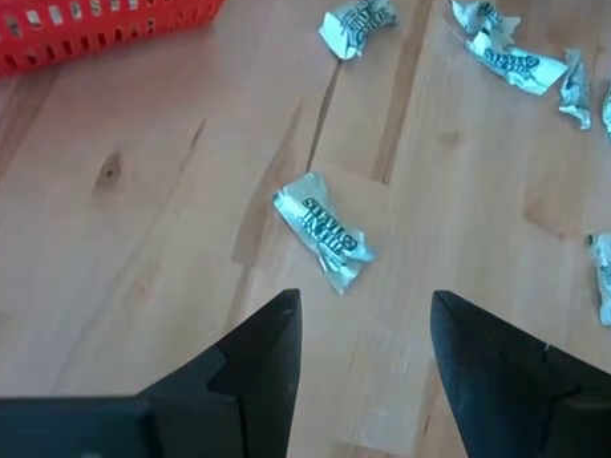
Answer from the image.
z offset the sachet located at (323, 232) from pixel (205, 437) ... 16 centimetres
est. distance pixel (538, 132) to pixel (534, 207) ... 5 centimetres
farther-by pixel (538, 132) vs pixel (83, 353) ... 9 centimetres
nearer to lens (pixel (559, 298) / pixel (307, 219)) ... pixel (307, 219)
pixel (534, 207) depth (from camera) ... 25 centimetres
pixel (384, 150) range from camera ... 23 centimetres
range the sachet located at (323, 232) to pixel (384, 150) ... 6 centimetres
